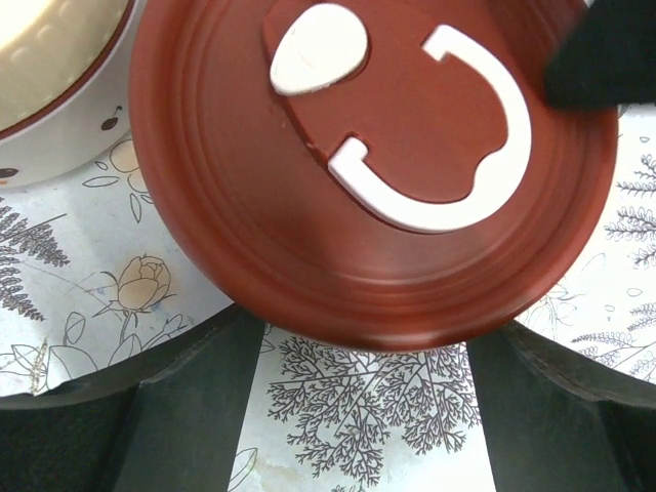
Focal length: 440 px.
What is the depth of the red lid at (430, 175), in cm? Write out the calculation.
Actual span ≈ 10.3 cm
Endpoints: (144, 175), (611, 175)
Span in the image = 611 - 144 = 467 px
Distance from the camera = focal length · actual span / span in the image = 440 · 10.3 / 467 = 9.7 cm
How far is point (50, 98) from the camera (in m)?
0.104
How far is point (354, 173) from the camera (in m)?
0.093
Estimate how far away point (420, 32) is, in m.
0.098
